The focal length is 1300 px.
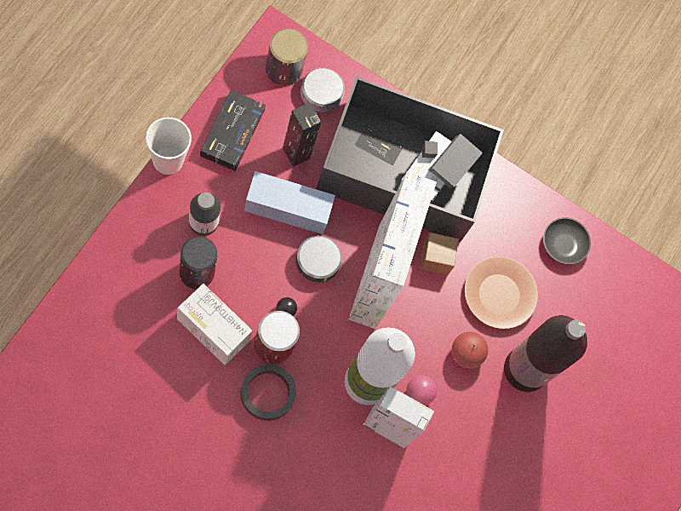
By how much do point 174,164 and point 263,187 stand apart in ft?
0.56

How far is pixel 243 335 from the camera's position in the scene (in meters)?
2.33

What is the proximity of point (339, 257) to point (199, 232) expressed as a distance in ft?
0.88

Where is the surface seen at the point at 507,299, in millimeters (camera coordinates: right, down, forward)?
(322, 84, 2500)

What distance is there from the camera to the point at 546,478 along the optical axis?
2.41 meters

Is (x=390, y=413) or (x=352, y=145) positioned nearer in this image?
(x=390, y=413)

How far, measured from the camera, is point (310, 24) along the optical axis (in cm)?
346.0

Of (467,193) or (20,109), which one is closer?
(467,193)

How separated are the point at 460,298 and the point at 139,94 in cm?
122.7

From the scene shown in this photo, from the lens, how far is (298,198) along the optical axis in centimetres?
244.1

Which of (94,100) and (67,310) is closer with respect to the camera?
(67,310)

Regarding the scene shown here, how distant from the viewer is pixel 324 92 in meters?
2.54

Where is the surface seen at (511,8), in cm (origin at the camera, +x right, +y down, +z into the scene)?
(46.8, -67.9, 356.0)

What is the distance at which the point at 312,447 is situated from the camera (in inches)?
93.10

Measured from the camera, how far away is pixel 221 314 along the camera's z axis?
2.33m

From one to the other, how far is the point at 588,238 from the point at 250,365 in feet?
2.32

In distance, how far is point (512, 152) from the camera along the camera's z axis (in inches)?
134.95
